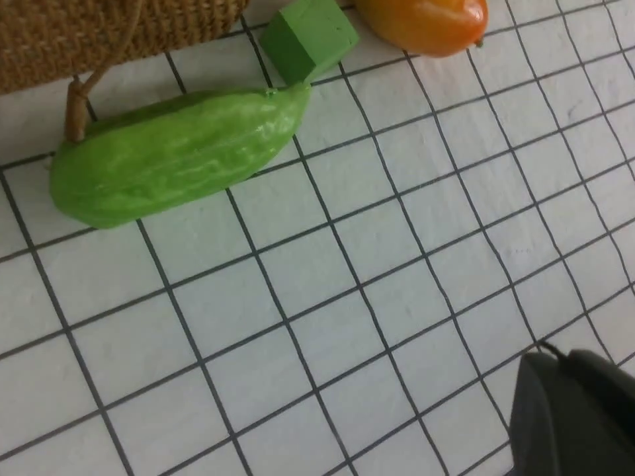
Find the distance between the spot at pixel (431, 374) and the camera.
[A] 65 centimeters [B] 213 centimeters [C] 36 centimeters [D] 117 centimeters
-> C
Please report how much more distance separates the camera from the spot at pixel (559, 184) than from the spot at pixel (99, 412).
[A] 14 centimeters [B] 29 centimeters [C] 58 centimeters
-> A
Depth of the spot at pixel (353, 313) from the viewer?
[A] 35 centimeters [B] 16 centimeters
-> A
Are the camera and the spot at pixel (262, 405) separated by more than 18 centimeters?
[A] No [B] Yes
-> B
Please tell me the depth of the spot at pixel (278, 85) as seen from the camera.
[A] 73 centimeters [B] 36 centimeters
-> B
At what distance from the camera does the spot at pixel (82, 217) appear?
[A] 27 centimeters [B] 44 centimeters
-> A
